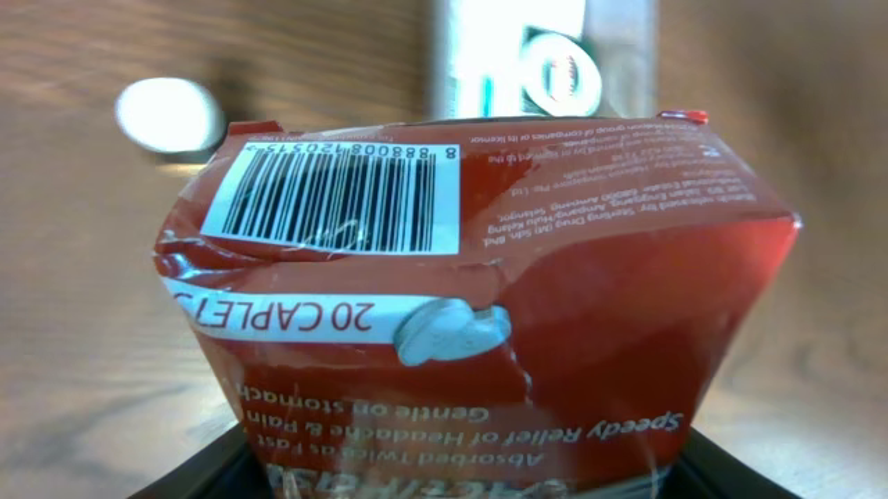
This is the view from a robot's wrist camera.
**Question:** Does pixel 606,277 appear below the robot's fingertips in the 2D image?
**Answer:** no

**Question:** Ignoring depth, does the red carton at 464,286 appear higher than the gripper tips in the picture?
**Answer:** yes

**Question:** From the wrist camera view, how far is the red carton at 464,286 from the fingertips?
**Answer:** approx. 2.1 in

